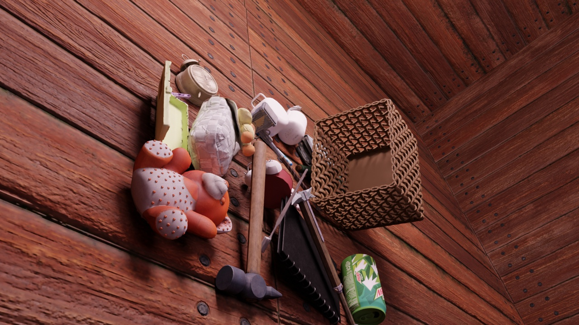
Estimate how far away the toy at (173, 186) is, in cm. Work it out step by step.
Edges: (130, 189), (228, 189)
Physical span ≈ 15.4 cm
Apparent span = 228 - 130 = 98 px
Focal length ≈ 420 px
Distance from the camera = focal length × physical span / apparent span = 420 × 15.4 / 98 = 66.0 cm
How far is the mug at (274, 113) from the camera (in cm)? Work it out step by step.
Edges: (255, 96), (283, 128)
Physical span ≈ 11.5 cm
Apparent span = √((283 - 255)² + (128 - 96)²) = 43 px
Distance from the camera = focal length × physical span / apparent span = 420 × 11.5 / 43 = 112.3 cm
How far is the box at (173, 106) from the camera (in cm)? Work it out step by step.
Edges: (171, 62), (168, 145)
Physical span ≈ 15.4 cm
Apparent span = √((171 - 168)² + (145 - 62)²) = 83 px
Distance from the camera = focal length × physical span / apparent span = 420 × 15.4 / 83 = 77.9 cm
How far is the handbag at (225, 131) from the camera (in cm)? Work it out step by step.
Edges: (220, 96), (220, 176)
Physical span ≈ 15.5 cm
Apparent span = 176 - 96 = 80 px
Distance from the camera = focal length × physical span / apparent span = 420 × 15.5 / 80 = 81.4 cm
